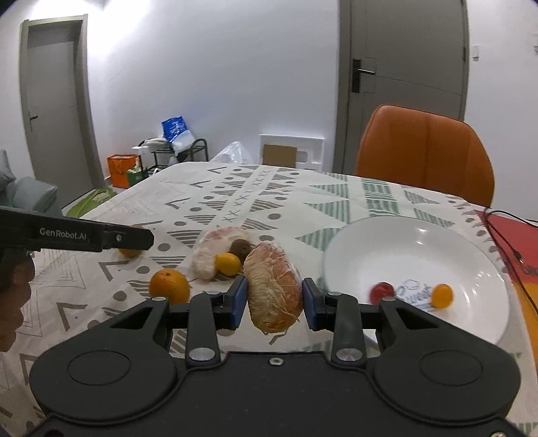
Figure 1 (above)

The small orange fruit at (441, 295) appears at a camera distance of 20.1 centimeters.
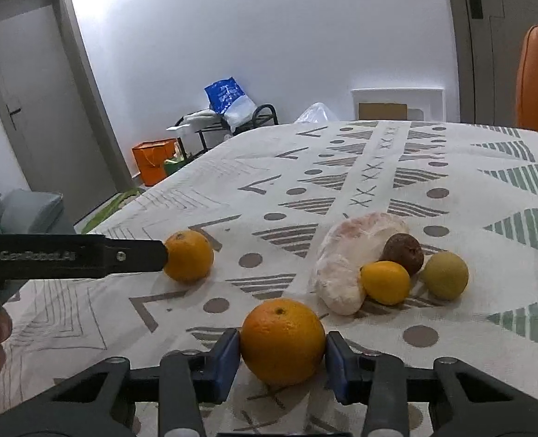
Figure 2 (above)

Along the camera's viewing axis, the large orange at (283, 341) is 12.2 centimeters out.
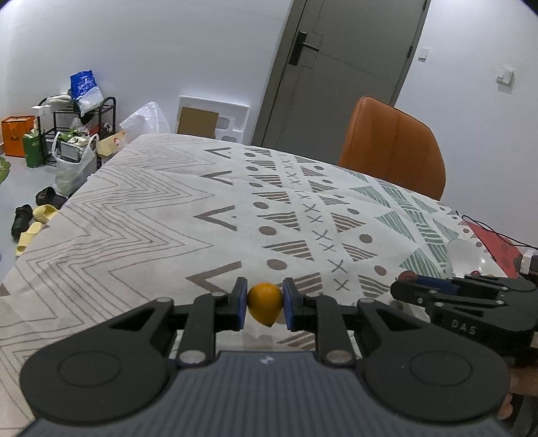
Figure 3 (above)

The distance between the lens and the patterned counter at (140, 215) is 22.7 centimeters.
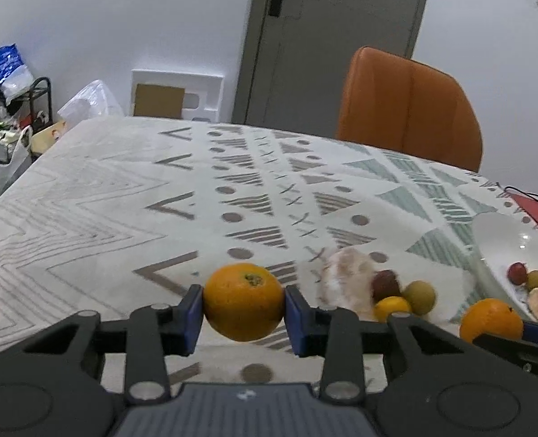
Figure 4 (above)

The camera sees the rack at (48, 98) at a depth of 140.2 centimeters.
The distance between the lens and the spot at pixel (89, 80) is 142.9 centimeters.
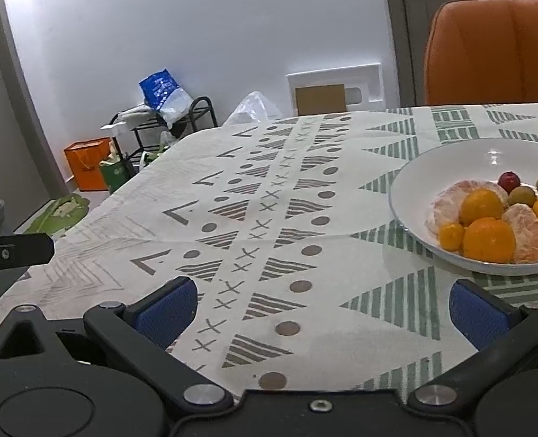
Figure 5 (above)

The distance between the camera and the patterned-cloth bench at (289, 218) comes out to 41.6 centimeters.
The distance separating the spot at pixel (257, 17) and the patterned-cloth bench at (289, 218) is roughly 166.2 centimeters.
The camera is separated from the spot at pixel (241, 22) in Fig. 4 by 139.8 centimeters.
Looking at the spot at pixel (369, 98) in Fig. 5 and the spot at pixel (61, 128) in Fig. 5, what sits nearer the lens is the spot at pixel (369, 98) in Fig. 5.
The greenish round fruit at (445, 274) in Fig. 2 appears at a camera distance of 16.9 centimeters.
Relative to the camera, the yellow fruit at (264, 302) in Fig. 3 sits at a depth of 12.5 centimeters.
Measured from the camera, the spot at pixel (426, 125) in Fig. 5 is 52.1 centimeters away.
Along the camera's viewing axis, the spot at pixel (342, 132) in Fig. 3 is 162.1 centimeters out.
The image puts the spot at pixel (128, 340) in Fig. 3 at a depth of 6.0 centimeters.
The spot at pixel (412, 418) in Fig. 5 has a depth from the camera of 5.2 centimeters.
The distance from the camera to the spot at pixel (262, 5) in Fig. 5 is 171.5 centimeters.
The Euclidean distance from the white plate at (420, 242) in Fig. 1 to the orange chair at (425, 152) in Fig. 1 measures 54.5 centimeters.
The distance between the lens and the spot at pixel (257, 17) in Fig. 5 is 175.8 centimeters.
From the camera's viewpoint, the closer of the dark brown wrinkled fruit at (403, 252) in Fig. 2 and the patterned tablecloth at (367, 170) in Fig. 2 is the dark brown wrinkled fruit.
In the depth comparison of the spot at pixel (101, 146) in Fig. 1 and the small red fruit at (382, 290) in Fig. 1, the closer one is the small red fruit at (382, 290) in Fig. 1.
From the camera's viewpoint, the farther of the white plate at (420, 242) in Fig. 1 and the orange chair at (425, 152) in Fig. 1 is the orange chair.
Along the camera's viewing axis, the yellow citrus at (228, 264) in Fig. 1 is 25.9 centimeters out.
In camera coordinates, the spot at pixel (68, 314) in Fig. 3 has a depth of 12.7 centimeters.
